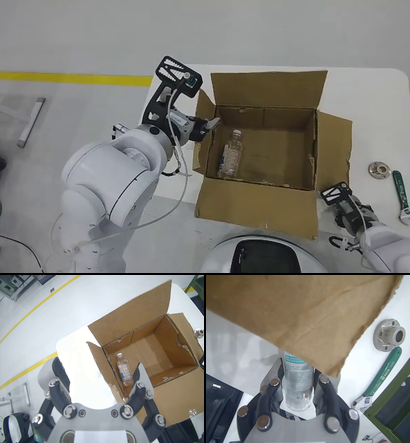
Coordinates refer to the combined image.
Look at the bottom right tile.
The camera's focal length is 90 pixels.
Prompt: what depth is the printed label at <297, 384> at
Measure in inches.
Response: 4.1 in.

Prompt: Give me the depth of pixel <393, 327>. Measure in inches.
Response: 5.9 in.

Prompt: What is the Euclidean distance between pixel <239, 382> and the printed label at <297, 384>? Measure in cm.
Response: 9.4 cm.

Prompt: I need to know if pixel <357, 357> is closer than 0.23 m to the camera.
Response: Yes.

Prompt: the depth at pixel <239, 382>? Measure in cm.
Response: 12.8 cm.

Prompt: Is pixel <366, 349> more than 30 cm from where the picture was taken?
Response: No.

